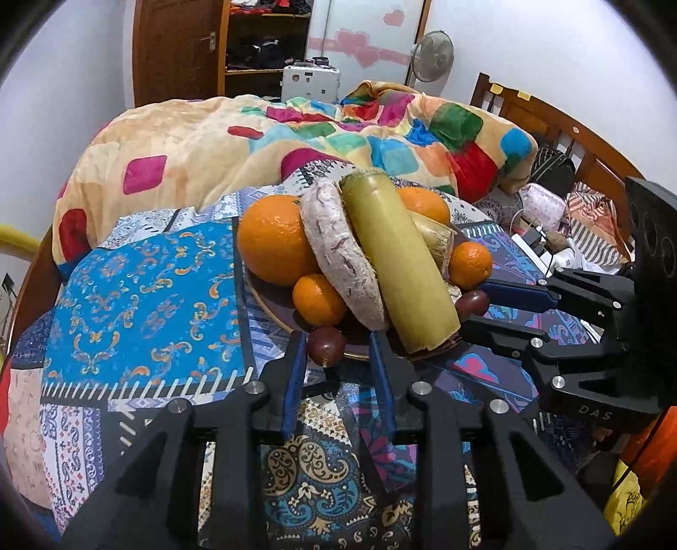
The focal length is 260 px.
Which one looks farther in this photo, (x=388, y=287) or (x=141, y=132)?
(x=141, y=132)

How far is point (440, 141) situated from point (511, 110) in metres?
0.963

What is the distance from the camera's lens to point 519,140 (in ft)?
1.558

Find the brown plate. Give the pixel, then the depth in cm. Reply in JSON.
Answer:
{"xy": [271, 303], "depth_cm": 15.6}

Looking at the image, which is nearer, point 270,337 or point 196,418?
point 196,418

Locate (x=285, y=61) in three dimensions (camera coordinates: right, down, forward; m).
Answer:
(-0.408, -1.597, 1.459)

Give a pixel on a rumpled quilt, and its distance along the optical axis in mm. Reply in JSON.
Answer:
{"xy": [211, 143], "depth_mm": 403}

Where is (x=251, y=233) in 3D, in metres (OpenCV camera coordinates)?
(-0.053, -0.024, 0.148)

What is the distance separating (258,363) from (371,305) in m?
0.077

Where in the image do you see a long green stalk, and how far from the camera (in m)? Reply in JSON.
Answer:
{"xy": [400, 262], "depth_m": 0.131}

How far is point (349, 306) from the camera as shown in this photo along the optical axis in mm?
136

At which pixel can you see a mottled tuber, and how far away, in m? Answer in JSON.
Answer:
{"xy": [345, 253], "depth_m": 0.125}

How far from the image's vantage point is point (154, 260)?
0.189 m

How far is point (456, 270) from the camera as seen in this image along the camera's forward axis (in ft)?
0.567

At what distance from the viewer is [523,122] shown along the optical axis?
38.24 inches

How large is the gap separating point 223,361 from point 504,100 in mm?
1720

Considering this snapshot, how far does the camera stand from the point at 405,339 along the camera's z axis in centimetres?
12.9

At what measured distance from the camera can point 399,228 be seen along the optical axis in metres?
0.137

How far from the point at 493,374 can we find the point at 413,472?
0.299ft

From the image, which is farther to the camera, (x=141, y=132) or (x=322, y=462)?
(x=141, y=132)

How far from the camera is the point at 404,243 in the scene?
0.134m
